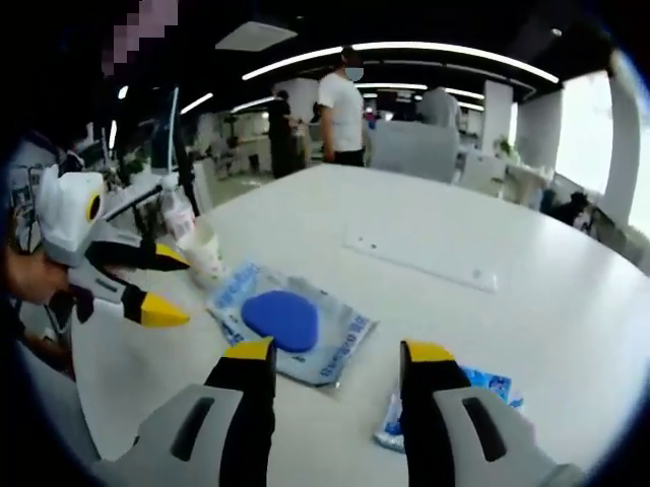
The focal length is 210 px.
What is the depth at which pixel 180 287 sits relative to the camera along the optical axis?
0.992 feet

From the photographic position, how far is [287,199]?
2.020ft

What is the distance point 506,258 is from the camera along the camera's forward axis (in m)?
0.346

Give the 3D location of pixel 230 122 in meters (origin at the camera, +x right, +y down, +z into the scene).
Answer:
(-2.642, -3.176, 4.313)

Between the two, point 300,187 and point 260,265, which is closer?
point 260,265

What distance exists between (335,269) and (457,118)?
2460mm

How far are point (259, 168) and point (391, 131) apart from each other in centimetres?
404.1

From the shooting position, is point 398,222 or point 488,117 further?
point 488,117

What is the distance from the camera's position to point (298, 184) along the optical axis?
73.8 cm

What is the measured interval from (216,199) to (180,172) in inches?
107.80

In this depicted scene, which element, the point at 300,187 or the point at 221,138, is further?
the point at 221,138

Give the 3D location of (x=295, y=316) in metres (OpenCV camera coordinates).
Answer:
(-0.048, 0.084, 0.250)

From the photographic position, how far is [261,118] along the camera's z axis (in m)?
4.462

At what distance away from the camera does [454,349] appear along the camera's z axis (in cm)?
20.8

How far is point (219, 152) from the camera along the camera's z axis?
3985 millimetres

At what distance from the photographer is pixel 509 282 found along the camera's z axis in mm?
288

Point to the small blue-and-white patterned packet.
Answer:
(485,386)

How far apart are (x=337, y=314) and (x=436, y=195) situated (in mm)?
568
